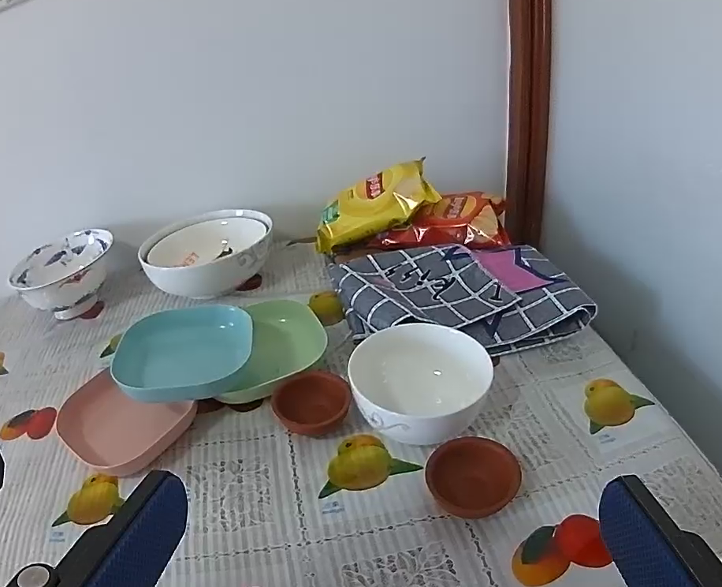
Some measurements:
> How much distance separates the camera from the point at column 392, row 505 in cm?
34.7 centimetres
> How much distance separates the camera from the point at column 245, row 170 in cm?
74.4 centimetres
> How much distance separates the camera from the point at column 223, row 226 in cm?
73.3 centimetres
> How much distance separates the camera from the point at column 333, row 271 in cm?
59.5 centimetres
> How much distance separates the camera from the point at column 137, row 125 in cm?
66.7 centimetres
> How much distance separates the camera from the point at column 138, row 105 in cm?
65.3 centimetres
